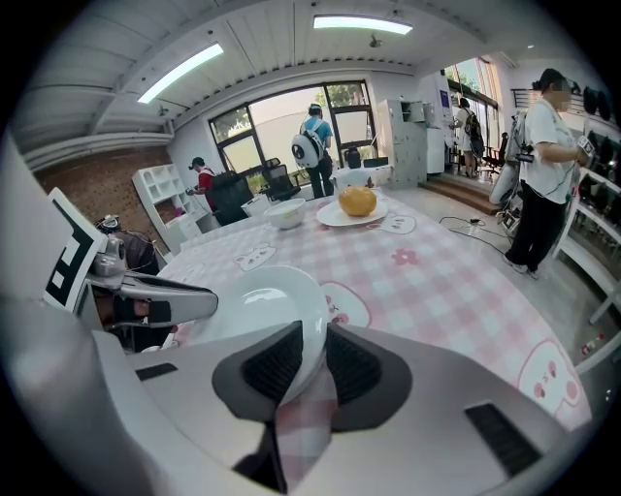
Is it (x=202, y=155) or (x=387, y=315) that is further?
(x=202, y=155)

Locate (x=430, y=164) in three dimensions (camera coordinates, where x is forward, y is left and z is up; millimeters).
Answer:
(2490, -2580, 1931)

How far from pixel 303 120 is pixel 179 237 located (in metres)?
3.38

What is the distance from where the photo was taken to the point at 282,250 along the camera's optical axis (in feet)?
0.86

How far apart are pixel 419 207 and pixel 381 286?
2.51 meters

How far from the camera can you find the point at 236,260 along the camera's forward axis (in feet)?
0.90

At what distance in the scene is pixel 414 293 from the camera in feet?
0.42

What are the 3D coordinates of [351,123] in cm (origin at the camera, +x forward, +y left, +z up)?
(262.9, -83.0, 284.8)

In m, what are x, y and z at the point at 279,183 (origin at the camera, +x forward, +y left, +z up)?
(2.764, 0.696, 1.350)

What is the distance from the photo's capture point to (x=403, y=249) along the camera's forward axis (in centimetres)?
18.4

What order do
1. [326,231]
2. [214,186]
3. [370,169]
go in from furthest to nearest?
1. [214,186]
2. [370,169]
3. [326,231]

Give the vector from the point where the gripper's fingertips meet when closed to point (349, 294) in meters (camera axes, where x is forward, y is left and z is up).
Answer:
(0.044, -0.044, 0.007)

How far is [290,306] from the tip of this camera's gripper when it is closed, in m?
0.02

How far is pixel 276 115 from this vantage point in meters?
2.43

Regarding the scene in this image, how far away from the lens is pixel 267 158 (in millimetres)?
2887

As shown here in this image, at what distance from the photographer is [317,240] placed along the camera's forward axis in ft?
0.85

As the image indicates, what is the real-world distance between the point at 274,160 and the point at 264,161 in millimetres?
443

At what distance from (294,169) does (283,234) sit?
10.985ft

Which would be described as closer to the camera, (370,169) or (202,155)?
(370,169)

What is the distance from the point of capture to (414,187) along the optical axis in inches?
108.56

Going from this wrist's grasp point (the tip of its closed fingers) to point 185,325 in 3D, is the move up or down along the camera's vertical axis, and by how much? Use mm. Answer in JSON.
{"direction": "down", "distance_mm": 54}

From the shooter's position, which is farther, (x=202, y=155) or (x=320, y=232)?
(x=202, y=155)

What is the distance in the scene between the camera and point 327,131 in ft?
5.21

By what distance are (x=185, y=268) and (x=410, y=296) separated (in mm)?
463

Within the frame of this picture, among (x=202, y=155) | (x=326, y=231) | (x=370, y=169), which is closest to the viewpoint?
(x=326, y=231)

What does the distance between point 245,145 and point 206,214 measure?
174.0 cm

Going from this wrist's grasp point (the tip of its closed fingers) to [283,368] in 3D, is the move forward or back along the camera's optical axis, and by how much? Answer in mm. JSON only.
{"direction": "back", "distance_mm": 27}
